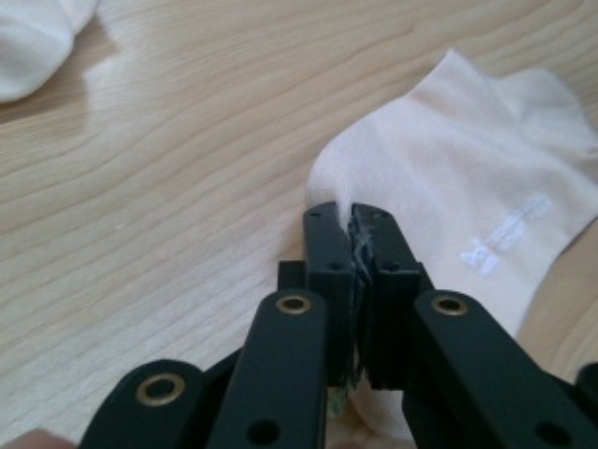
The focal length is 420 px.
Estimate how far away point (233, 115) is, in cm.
15.2
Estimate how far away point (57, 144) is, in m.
0.129
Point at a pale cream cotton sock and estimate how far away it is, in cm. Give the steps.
Position in the image: (478, 158)
Opposite edges: (389, 103), (560, 250)
Size in pixels = √((560 − 389)² + (250 − 103)²) = 225 px
True size ≈ 8.4 cm
Distance from the camera = focal length × true size / size in pixels = 420 × 8.4 / 225 = 15.7 cm
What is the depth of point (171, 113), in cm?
14.6
